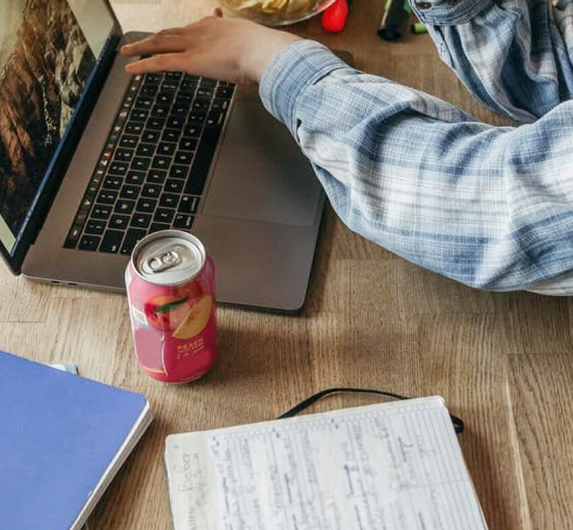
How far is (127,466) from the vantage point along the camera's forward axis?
825mm

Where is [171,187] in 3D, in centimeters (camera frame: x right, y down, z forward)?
(-11, -8, 102)

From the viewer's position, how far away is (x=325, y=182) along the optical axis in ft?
3.09

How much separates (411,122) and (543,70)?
267 millimetres

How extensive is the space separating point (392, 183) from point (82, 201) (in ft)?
1.01

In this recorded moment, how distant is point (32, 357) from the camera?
0.90 m

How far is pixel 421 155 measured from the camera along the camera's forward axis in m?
0.88

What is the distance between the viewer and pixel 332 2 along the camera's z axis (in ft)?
4.00

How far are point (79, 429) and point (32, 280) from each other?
0.19 metres

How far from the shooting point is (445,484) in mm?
800

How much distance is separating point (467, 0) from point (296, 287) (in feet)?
1.25

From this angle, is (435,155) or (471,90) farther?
(471,90)

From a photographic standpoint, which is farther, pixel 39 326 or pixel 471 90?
pixel 471 90

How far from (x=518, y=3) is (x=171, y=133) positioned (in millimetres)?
397

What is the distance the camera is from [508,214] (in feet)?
2.71

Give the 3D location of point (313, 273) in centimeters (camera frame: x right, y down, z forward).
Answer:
(3, 1, 96)

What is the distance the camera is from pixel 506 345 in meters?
0.90

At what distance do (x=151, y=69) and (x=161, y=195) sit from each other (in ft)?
0.53

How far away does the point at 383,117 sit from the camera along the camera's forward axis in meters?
0.90

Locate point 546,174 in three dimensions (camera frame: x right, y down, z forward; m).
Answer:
(0.21, -0.07, 0.82)
